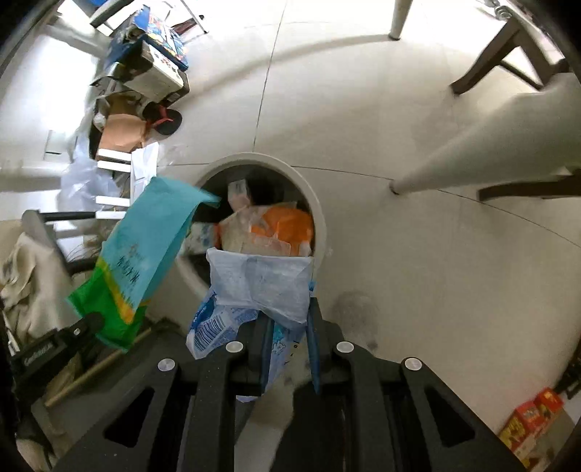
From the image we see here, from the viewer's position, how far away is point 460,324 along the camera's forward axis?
1.645ft

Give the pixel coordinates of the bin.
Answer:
[312,196]

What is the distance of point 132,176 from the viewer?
2.014 ft

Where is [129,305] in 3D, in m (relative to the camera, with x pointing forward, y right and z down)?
(0.149, -0.134, 0.049)

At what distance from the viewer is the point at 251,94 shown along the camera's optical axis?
52.9 cm

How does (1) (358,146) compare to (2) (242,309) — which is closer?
(2) (242,309)

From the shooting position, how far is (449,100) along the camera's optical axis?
0.409 m

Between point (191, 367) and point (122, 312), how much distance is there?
0.136 m

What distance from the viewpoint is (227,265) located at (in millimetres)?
112

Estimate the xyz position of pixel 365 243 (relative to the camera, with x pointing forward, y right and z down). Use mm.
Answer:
(530, 190, -9)

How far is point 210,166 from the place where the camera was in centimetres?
30.4

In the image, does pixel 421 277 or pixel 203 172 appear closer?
pixel 203 172

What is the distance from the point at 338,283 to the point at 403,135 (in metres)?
0.419

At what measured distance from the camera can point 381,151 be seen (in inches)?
19.03

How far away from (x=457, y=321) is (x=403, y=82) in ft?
2.326

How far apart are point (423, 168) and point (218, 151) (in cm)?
51.6

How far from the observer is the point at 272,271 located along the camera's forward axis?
111 mm

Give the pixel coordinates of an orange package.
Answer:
[287,225]

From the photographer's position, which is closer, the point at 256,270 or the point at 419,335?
the point at 256,270
